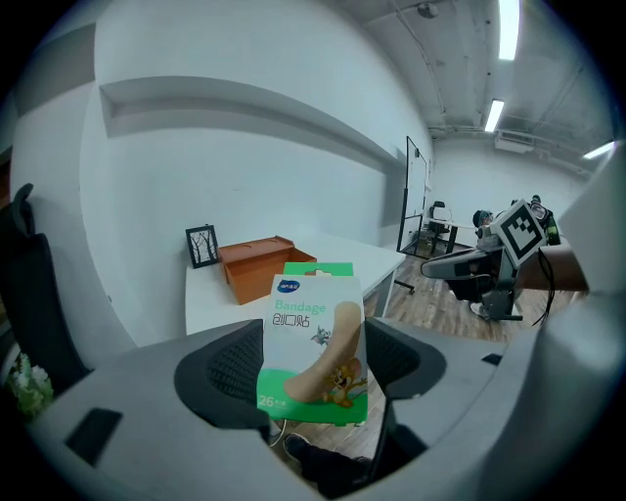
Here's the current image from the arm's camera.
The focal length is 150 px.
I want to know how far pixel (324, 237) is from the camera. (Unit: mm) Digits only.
946

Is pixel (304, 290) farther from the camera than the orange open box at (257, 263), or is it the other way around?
orange open box at (257, 263)

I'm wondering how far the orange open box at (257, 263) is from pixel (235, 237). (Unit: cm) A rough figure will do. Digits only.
35

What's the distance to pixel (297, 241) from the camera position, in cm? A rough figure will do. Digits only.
86

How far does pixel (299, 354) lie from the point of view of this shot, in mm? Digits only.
80

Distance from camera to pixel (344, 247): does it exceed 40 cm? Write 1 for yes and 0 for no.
1

